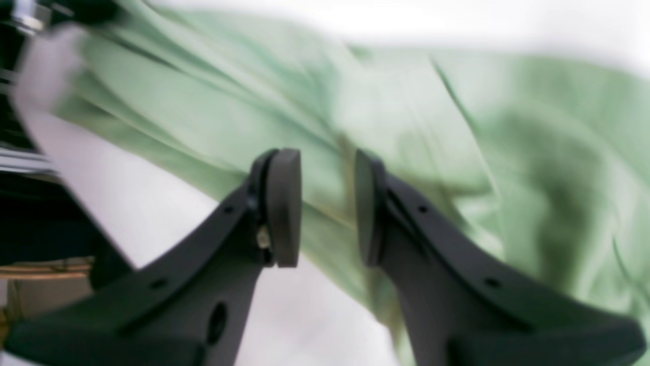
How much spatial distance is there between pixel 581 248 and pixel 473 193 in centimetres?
5.4

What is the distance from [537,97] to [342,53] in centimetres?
12.2

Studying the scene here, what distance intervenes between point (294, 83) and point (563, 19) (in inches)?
6.39

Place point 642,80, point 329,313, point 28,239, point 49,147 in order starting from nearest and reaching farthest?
point 642,80
point 329,313
point 49,147
point 28,239

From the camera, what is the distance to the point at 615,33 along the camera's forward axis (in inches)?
5.34

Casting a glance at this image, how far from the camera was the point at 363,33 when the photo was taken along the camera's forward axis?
0.632 feet

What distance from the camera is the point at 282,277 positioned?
0.208 m

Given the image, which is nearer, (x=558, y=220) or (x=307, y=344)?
(x=558, y=220)

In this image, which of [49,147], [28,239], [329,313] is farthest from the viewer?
[28,239]

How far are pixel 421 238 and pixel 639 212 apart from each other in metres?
0.134

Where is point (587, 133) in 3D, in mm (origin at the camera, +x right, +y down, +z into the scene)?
(131, -25, 138)

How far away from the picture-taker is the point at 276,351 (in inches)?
8.09

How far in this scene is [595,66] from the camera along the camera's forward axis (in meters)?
0.138

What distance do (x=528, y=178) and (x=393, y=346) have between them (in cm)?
12.4

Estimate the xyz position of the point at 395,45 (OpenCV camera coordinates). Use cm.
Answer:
(4.6, -9.0, 18.2)

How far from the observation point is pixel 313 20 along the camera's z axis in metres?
0.211

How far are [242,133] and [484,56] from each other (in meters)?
0.173

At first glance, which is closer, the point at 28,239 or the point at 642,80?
the point at 642,80

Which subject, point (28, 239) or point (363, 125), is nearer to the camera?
point (363, 125)

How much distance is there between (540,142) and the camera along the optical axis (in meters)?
0.146

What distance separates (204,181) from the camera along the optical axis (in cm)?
24.6

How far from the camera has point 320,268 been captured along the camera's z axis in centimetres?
19.3

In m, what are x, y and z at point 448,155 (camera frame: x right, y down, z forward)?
(0.072, -0.017, 0.164)
